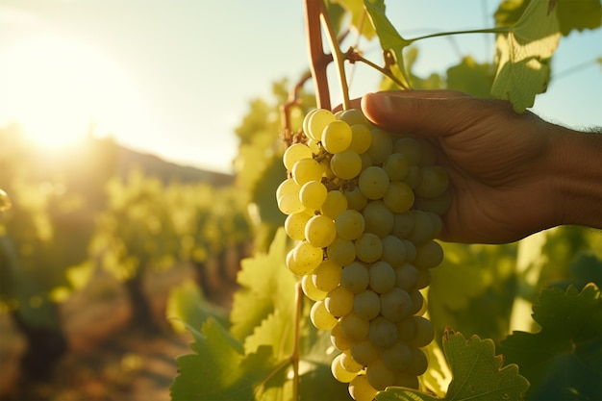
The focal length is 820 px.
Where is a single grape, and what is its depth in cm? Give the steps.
Location: (378, 218)
Edge pixels: (371, 202), (385, 236)
Size in the image = √((385 − 371)² + (236 − 202)²) = 37 px
Actual size ≈ 2.0 cm
Distance = focal length × actual size / size in the image = 820 × 2.0 / 37 = 44.3 cm
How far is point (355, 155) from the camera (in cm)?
45.6
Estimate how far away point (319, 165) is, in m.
0.47
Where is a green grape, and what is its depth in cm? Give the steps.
Location: (435, 203)
Edge pixels: (414, 205), (450, 202)
Size in the image = √((450 − 414)² + (205 − 202)²) = 36 px
Actual size ≈ 2.2 cm
Distance = focal length × actual size / size in the image = 820 × 2.2 / 36 = 50.1 cm
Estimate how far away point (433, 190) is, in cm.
49.0
